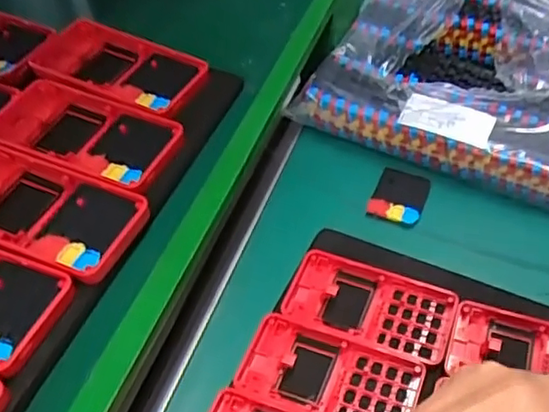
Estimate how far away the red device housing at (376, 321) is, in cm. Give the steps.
Endpoints: (292, 278), (450, 332)
Real size: about 12.6 cm
Apparent size = sqrt((450 - 292)^2 + (332 - 278)^2) = 167 px
Focal length: about 590 px
Depth = focal length * real size / apparent size = 590 * 12.6 / 167 = 44.5 cm
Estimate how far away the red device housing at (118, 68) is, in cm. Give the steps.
Endpoints: (45, 41), (198, 90)
Real size: about 12.0 cm
Apparent size = sqrt((198 - 45)^2 + (90 - 41)^2) = 161 px
Depth = focal length * real size / apparent size = 590 * 12.0 / 161 = 44.0 cm
